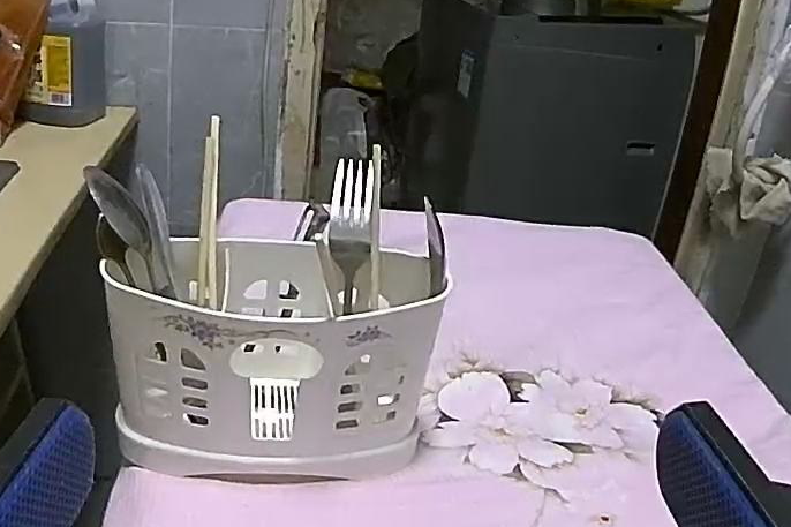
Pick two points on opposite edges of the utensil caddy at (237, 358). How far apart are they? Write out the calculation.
Real size ≈ 17.5 cm
Edge pixels: (114, 358), (429, 358)
Size in the image = 429 - 114 = 315 px
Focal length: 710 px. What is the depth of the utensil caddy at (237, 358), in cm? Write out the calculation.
Distance = focal length × real size / size in the image = 710 × 17.5 / 315 = 39.4 cm
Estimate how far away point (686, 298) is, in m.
0.66
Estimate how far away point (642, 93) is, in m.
1.45
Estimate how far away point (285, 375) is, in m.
0.36
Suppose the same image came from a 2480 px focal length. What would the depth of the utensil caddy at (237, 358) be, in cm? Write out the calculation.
Distance = focal length × real size / size in the image = 2480 × 17.5 / 315 = 137.8 cm
